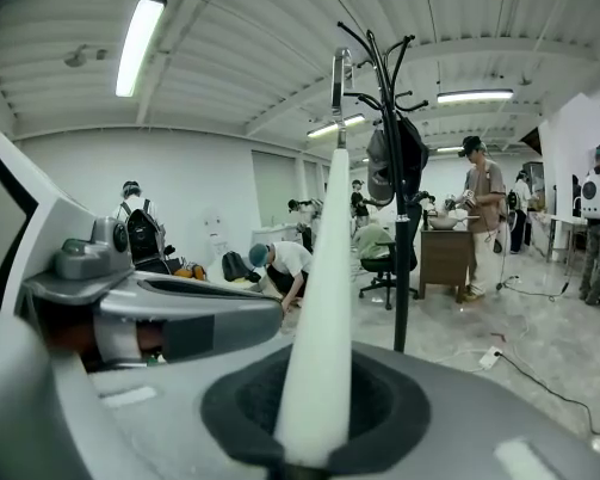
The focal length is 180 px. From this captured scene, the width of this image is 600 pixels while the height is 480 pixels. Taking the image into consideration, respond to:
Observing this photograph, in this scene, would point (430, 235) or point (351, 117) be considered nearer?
point (430, 235)

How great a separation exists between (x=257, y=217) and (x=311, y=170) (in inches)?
96.60

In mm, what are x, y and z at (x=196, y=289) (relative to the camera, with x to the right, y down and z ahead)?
(-79, 36, 126)

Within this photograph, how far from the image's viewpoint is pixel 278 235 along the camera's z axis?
146.06 inches

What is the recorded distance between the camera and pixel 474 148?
3.912 feet

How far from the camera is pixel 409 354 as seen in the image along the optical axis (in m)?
1.034

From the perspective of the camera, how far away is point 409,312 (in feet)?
4.980

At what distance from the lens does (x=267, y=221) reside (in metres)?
4.046

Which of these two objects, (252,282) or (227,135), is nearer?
(252,282)

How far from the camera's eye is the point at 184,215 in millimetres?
2743

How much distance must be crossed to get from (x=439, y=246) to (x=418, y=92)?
110.83 inches

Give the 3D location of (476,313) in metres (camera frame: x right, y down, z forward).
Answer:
(1.664, 0.692, 1.162)

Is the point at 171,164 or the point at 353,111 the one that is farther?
the point at 353,111

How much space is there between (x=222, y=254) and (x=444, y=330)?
3.179 meters

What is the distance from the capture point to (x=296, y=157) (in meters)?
4.664

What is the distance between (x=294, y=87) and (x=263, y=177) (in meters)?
2.027

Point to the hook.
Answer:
(339, 75)

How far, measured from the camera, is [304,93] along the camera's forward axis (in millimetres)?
2341
